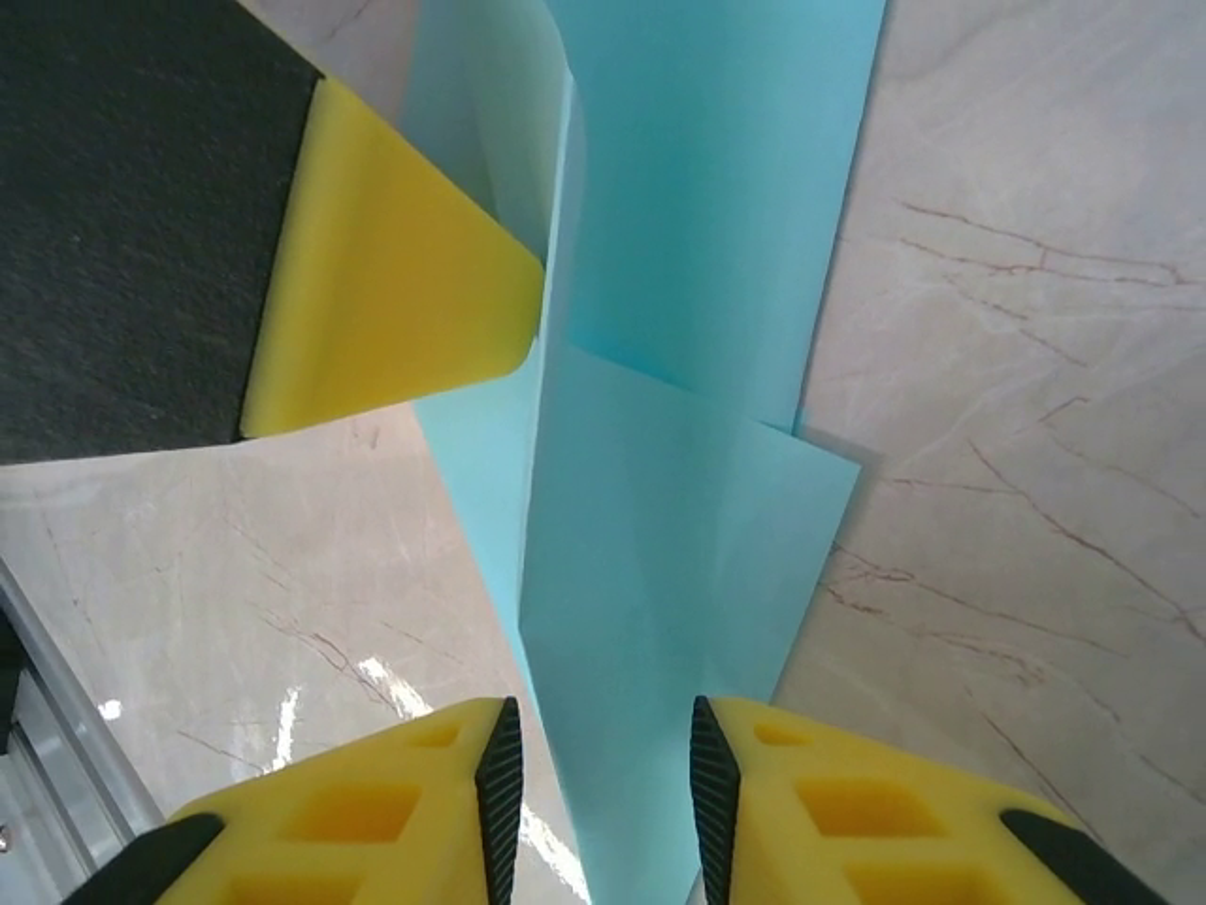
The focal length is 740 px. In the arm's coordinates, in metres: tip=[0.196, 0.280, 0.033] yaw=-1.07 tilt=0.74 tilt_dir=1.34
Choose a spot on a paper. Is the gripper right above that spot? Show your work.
Paper: pixel (651, 528)
Where the gripper would land: (692, 686)
Offset right in the picture ≈ -0.006 m
Offset up in the picture ≈ 0.024 m
Picture right, in the arm's axes = (cos(yaw), sin(yaw)) = (cos(-1.07), sin(-1.07)) = (0.480, -0.877)
Picture up, in the arm's axes = (-sin(yaw), cos(yaw)) = (0.877, 0.480)
Move = offset right · picture right + offset up · picture up = -0.006 · (0.480, -0.877) + 0.024 · (0.877, 0.480) = (0.018, 0.017) m
Goal = tip + move = (0.196, 0.280) + (0.018, 0.017) = (0.214, 0.297) m
Distance to move = √(0.018² + 0.017²) = 0.025 m
Lined up (within 0.02 m)? 0.025 ≥ 0.02, so no
